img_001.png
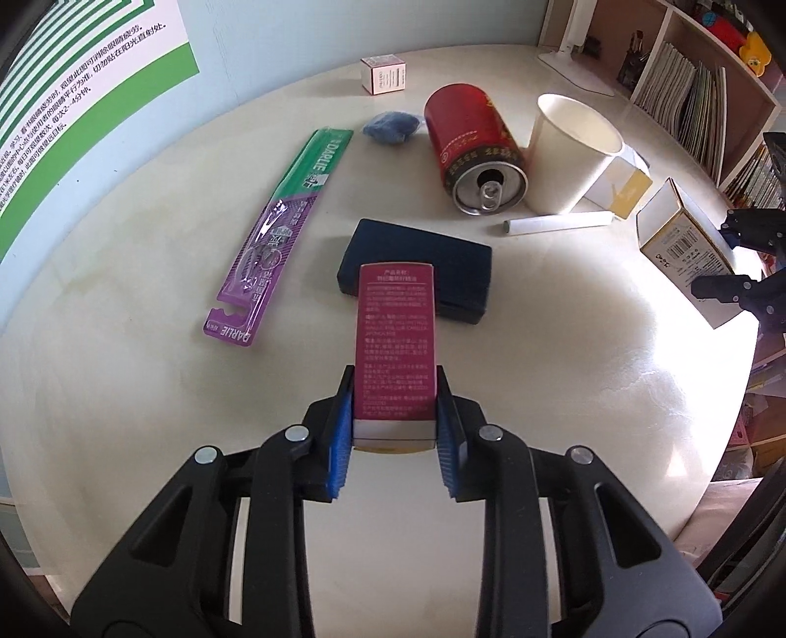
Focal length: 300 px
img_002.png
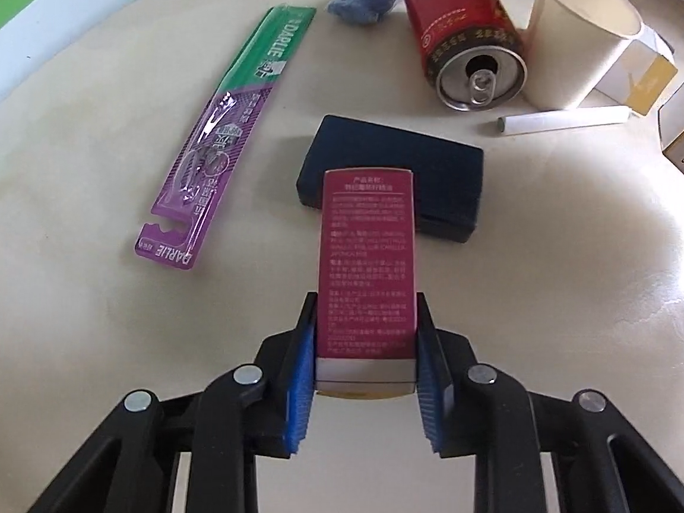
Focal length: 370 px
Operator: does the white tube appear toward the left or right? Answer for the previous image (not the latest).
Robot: right
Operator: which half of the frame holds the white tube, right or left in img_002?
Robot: right
